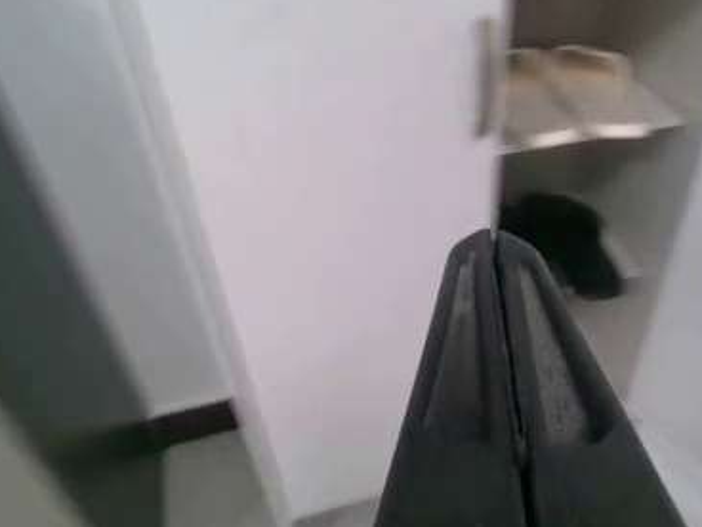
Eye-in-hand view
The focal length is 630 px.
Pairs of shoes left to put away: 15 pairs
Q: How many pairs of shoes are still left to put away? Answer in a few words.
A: 15 pairs
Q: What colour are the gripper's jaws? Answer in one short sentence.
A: The gripper's jaws are black.
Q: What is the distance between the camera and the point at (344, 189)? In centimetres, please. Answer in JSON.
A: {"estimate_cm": 51.0}
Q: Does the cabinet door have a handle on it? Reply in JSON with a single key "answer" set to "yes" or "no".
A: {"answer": "yes"}
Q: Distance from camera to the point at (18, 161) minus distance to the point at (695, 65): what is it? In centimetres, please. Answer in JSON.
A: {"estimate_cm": 10.2}
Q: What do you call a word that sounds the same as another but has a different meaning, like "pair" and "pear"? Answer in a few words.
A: A homophone
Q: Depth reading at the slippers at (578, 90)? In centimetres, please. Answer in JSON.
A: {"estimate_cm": 58.3}
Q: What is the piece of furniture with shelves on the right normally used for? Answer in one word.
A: Storage
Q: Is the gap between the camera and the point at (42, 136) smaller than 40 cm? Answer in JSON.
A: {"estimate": false}
